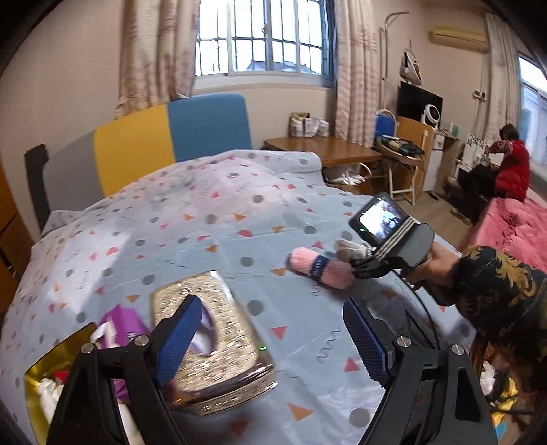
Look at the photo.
distance from camera to the point at (x=314, y=70) (cm): 122
d(the point at (x=289, y=341), the point at (x=314, y=70)) (cm): 177
the point at (x=355, y=168) depth (from camera) (cm): 109
distance between the point at (x=164, y=160) and the point at (x=253, y=405) (cm): 94
closer to viewer the point at (x=289, y=341) vs the point at (x=400, y=100): point at (x=289, y=341)
camera proximity the point at (x=253, y=405) vs the point at (x=164, y=160): point at (x=253, y=405)
